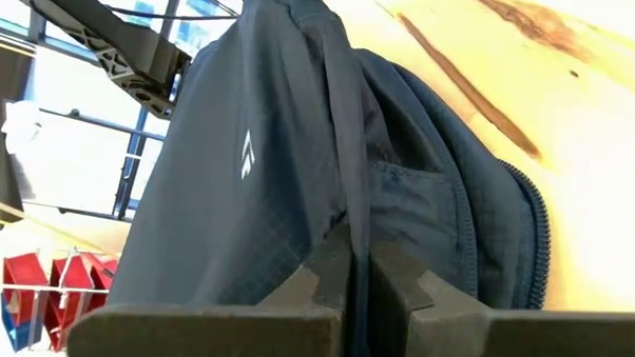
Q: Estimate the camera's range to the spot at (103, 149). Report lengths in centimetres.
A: around 354.6 centimetres
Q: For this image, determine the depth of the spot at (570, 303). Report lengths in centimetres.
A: around 10.1 centimetres
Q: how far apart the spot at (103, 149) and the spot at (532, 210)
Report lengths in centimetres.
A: around 413.6 centimetres
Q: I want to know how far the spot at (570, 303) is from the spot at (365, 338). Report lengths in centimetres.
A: around 6.8 centimetres
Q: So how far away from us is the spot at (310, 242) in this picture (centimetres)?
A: around 11.3 centimetres
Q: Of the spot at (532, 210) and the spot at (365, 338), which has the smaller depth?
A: the spot at (365, 338)
